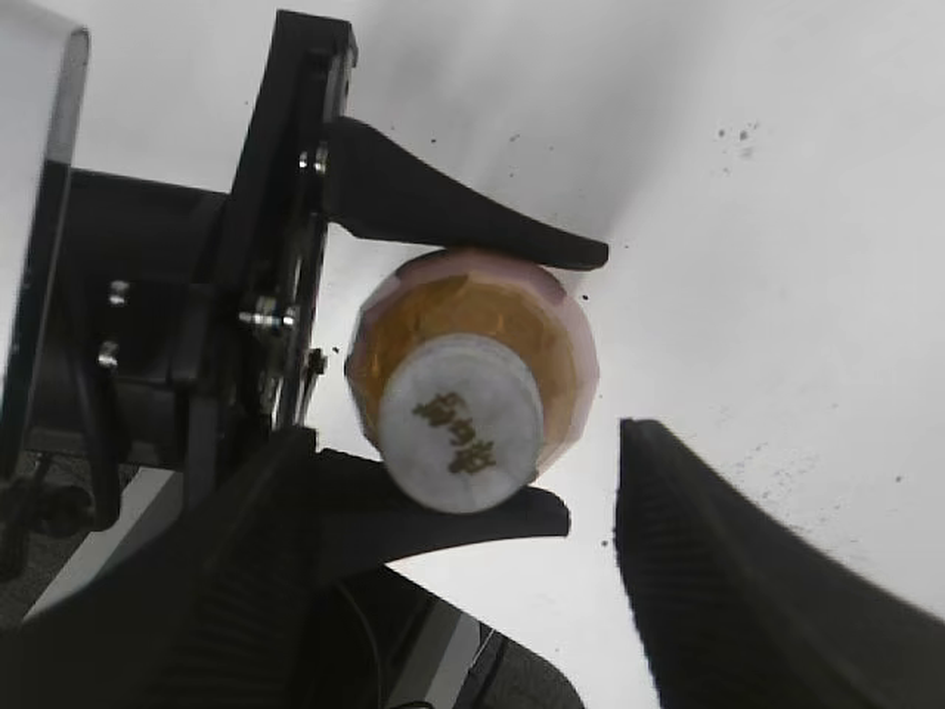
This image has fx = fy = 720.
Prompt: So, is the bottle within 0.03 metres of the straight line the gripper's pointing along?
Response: Yep.

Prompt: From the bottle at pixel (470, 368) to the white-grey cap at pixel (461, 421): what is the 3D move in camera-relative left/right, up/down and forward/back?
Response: 0.001 metres to the left, 0.009 metres down, 0.001 metres back.

